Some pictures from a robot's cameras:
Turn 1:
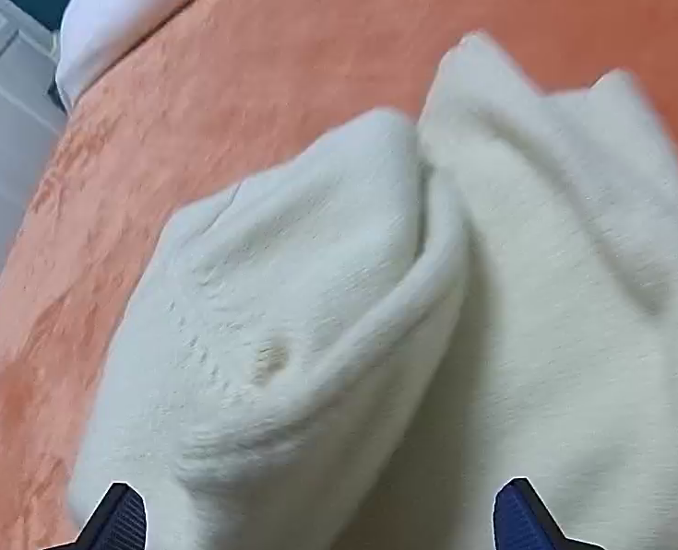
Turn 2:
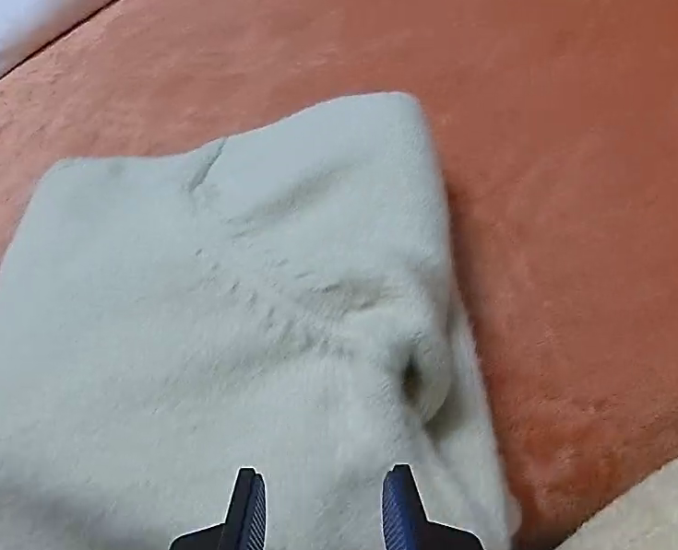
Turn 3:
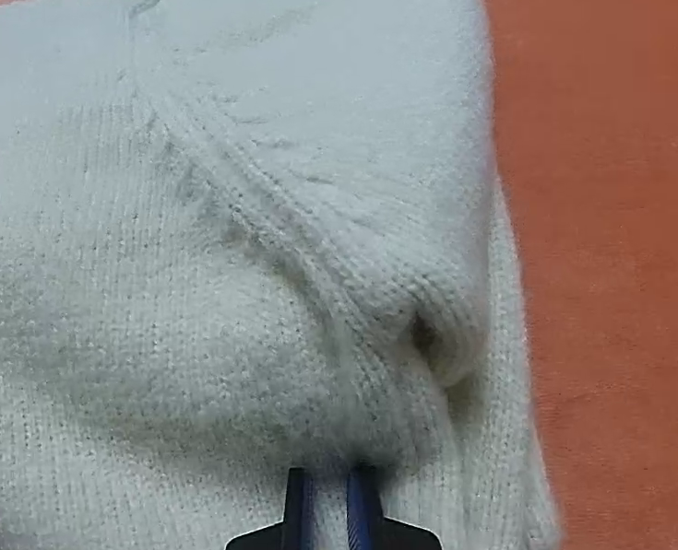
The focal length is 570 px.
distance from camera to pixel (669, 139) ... 0.203 metres
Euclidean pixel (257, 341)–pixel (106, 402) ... 0.037 metres
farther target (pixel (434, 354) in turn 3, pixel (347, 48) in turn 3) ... pixel (347, 48) in turn 3
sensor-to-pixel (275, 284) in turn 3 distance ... 0.112 metres
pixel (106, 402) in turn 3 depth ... 0.113 metres
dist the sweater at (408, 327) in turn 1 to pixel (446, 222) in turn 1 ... 0.052 metres
